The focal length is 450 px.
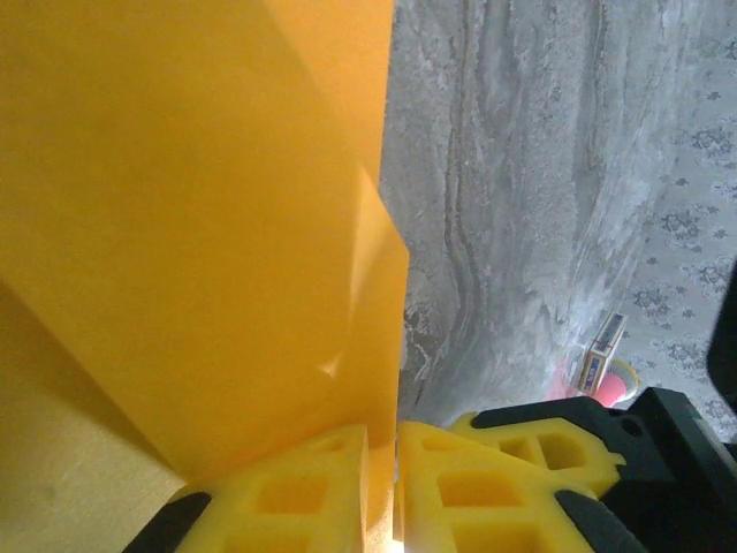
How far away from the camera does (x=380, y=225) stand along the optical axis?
79mm

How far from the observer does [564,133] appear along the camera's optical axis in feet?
0.584

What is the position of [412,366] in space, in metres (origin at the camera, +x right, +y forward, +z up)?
(0.011, 0.134, -0.027)

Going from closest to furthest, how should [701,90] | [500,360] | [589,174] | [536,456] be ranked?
[536,456] → [500,360] → [589,174] → [701,90]

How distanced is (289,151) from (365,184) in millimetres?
16

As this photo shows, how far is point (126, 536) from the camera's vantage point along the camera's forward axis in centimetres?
6.9

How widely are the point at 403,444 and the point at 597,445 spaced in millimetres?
70

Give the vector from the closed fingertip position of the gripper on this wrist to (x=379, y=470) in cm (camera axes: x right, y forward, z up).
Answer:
(0.0, 0.8, -0.8)

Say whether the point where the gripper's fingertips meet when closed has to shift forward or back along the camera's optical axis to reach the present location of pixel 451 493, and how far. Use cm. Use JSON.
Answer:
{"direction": "back", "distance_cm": 2.4}

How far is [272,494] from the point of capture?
6.9 centimetres

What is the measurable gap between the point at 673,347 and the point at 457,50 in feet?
2.197

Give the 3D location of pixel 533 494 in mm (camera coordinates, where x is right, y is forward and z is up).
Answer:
(22, 61, -30)

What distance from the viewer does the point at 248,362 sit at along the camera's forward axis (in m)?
0.068

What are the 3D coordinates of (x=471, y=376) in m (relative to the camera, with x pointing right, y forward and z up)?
(0.039, 0.182, -0.040)

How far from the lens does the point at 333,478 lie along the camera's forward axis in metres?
0.067

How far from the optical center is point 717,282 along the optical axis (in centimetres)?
58.8

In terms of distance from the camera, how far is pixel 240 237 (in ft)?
0.200

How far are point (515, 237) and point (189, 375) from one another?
136mm

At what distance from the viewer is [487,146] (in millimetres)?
127

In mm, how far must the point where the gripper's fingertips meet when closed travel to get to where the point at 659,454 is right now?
81

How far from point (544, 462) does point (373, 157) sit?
0.292ft

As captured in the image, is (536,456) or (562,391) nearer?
(536,456)

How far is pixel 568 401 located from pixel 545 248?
0.092 m

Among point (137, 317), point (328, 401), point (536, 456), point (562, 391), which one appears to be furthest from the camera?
point (562, 391)

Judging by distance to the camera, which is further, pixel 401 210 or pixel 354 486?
pixel 401 210

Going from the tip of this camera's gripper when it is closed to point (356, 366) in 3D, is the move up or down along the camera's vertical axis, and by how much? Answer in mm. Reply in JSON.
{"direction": "up", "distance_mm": 18}
